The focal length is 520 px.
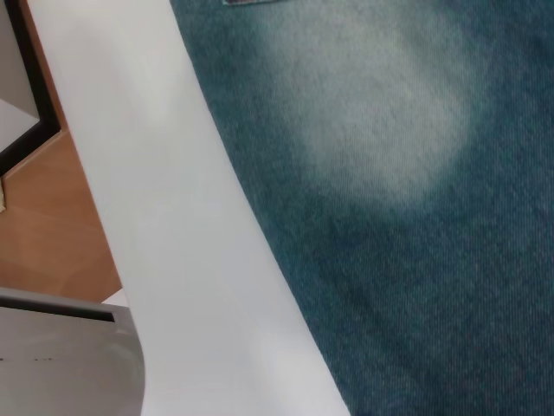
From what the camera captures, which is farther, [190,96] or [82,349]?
[82,349]

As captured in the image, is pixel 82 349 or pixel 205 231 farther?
pixel 82 349

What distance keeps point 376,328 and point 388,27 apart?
148 mm

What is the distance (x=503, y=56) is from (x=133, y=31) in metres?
0.22

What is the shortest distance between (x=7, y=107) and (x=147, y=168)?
127.4cm

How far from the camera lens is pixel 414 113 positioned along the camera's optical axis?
248mm

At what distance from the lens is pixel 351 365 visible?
22.8 cm

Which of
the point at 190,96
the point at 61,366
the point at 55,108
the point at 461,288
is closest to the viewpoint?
the point at 461,288

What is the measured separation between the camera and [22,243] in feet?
4.75

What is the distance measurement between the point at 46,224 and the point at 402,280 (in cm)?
138.4

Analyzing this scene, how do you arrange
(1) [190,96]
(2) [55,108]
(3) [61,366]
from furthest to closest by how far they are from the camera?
(2) [55,108]
(3) [61,366]
(1) [190,96]

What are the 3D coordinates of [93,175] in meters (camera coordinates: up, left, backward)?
(0.020, 0.115, -0.320)

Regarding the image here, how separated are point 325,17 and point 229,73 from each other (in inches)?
2.36

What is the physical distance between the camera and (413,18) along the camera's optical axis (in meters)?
0.26

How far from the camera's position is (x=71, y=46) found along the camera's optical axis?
358 millimetres

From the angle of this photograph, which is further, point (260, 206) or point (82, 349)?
point (82, 349)

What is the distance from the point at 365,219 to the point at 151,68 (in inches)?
6.67

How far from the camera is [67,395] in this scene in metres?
0.56

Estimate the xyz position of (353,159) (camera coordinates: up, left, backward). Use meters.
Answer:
(0.024, -0.034, -0.255)

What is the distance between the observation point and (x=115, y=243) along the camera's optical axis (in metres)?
0.30

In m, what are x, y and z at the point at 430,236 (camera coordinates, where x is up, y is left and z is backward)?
(-0.012, -0.065, -0.231)

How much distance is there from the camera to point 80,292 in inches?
52.22

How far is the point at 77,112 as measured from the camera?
0.34 meters
